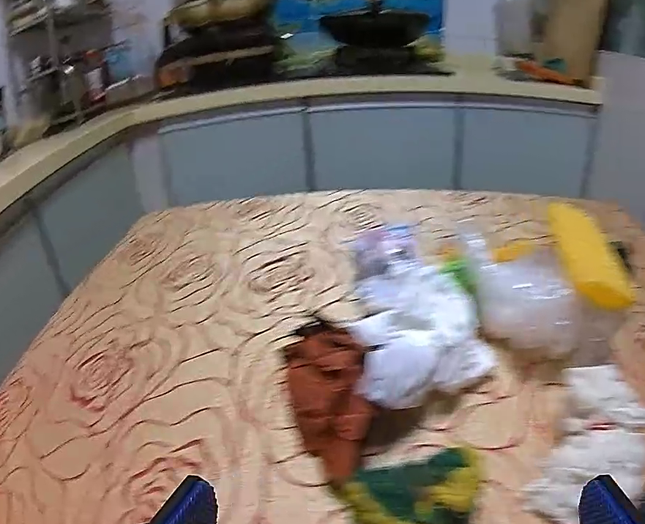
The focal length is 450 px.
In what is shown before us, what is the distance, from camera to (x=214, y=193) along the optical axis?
3.666ft

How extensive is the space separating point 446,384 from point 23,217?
0.681 meters

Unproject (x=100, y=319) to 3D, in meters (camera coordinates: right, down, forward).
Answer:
(-0.206, 0.042, 0.379)

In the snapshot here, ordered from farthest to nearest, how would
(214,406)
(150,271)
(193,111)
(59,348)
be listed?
(193,111)
(150,271)
(59,348)
(214,406)

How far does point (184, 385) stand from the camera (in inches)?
11.35

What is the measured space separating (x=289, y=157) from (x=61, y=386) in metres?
0.858

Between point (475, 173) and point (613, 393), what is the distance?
0.984 metres

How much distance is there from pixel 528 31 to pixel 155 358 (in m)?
1.526

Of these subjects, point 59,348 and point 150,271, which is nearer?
point 59,348

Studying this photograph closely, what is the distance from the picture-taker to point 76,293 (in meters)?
0.431

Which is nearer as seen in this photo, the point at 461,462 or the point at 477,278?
the point at 461,462

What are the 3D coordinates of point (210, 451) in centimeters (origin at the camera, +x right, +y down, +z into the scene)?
(-6.7, 10.5, 23.7)

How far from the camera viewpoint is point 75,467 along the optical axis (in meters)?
0.232

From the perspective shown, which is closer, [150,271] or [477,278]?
[477,278]

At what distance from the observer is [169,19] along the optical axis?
1342mm

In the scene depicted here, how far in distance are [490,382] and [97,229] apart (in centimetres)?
85.1

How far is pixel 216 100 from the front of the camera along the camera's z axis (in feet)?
3.314

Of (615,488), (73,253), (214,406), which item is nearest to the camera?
(615,488)

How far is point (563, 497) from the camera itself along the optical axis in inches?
6.54

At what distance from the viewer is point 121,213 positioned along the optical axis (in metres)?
0.999

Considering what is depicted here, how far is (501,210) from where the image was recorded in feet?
1.646

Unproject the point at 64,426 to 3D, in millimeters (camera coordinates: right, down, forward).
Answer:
(-185, 101, 264)

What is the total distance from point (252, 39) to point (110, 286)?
873 millimetres
